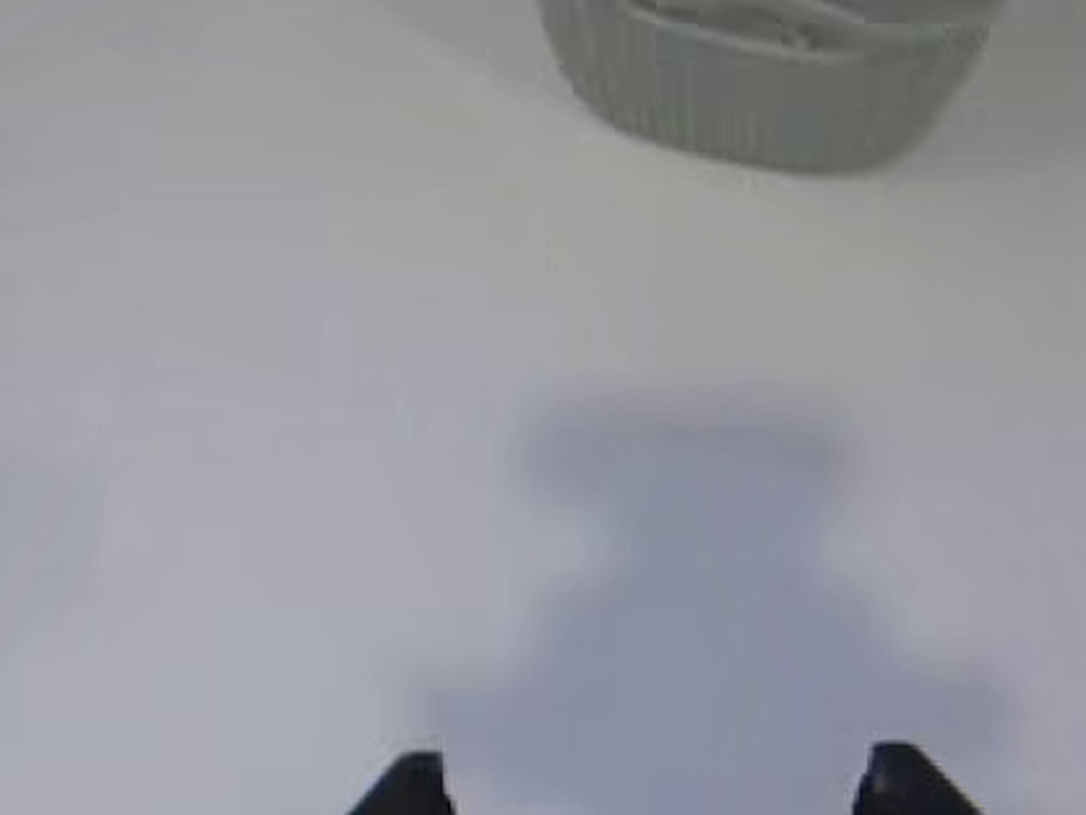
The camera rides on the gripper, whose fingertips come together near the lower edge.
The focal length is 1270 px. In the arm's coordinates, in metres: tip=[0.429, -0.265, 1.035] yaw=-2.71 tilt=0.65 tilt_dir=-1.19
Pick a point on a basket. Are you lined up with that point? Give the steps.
Basket: pixel (761, 58)
Spot straight below the gripper: (598, 801)
Offset right in the image ~ 0.046 m
Offset up in the image ~ 0.210 m
Image right, in the arm's axes = (cos(yaw), sin(yaw)) = (cos(-2.71), sin(-2.71)) = (-0.908, -0.418)
Image up, in the arm's axes = (-sin(yaw), cos(yaw)) = (0.418, -0.908)
Move = offset right * image right + offset up * image up = 0.046 * (-0.908, -0.418) + 0.210 * (0.418, -0.908) = (0.046, -0.210) m
Target = tip + move = (0.429, -0.265) + (0.046, -0.210) = (0.475, -0.475) m
Length of the move = sqrt(0.046**2 + (-0.210)**2) = 0.215 m
Lined up (within 0.02 m)? 0.215 >= 0.02, so no
